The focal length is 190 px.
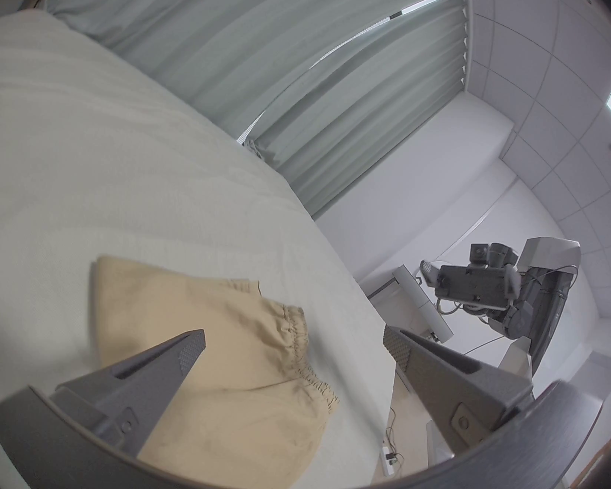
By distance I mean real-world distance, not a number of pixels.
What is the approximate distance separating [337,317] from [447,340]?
81.83 inches

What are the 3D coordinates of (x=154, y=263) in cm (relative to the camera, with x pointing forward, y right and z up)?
(18.5, -17.4, -2.4)

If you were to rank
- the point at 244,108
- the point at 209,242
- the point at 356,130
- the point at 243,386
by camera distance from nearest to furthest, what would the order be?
the point at 243,386 < the point at 209,242 < the point at 244,108 < the point at 356,130

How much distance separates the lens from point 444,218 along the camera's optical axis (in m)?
2.17

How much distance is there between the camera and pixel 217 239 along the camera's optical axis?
1.040 feet

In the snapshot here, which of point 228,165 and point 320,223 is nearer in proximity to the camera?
point 228,165

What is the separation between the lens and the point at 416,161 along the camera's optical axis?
1885 mm

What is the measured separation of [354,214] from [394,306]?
4.243ft

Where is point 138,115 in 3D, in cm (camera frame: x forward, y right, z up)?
(30.8, -40.6, 31.6)

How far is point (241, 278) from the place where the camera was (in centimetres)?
29.6

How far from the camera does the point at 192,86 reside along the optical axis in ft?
2.33

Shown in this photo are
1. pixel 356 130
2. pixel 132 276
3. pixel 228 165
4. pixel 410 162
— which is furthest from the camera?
pixel 410 162

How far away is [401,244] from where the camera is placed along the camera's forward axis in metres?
2.15

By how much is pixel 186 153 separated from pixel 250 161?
59.7 cm

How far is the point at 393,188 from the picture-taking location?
1.98 m

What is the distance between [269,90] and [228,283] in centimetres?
119.4

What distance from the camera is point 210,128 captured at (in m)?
0.76

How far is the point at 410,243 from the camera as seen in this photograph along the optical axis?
2.21 m

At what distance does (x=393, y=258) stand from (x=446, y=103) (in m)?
2.07

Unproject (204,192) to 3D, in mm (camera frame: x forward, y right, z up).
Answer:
(377, -219, 113)

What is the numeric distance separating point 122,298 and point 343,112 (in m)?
1.67

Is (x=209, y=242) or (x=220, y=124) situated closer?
(x=209, y=242)

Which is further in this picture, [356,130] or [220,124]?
[356,130]
